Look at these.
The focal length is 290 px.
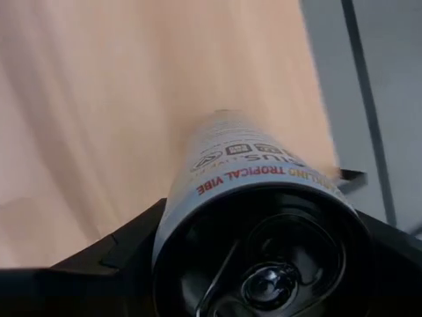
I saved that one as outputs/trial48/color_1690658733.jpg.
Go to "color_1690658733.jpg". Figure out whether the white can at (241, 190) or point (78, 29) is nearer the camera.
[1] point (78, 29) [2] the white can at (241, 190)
2

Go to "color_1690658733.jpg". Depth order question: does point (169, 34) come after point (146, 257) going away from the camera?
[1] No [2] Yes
2

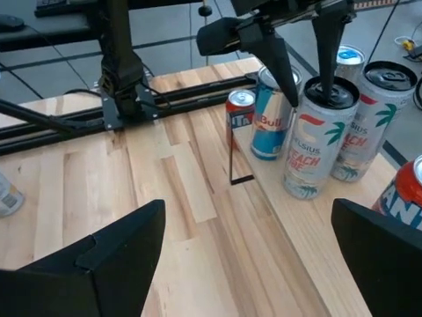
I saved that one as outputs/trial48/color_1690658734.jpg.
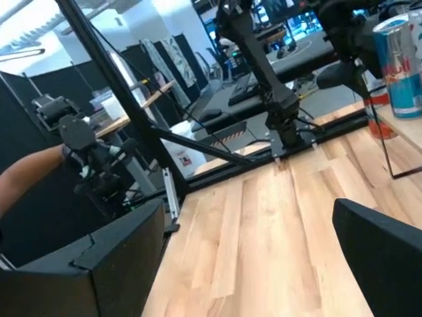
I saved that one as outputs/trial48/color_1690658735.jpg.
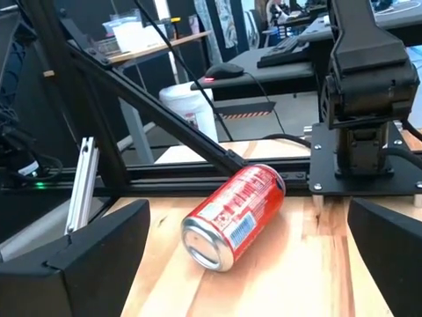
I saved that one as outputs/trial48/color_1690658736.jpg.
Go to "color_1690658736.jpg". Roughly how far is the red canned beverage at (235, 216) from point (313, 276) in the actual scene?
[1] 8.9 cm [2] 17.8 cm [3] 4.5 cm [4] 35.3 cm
1

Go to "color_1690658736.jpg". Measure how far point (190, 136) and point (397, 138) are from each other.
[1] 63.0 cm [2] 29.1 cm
2

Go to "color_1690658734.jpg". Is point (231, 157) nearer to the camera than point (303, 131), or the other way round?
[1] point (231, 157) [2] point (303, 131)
2

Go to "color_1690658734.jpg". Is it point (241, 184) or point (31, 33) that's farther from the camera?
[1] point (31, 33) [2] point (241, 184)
1

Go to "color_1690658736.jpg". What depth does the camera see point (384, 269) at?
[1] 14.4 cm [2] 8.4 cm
2

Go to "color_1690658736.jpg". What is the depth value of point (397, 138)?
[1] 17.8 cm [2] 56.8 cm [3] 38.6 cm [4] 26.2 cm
3

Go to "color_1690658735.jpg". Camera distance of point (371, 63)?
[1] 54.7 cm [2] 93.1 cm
1

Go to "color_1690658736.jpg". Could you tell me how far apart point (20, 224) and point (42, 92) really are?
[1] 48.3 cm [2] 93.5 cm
2

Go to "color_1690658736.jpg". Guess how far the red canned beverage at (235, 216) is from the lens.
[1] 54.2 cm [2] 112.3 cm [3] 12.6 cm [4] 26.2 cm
4

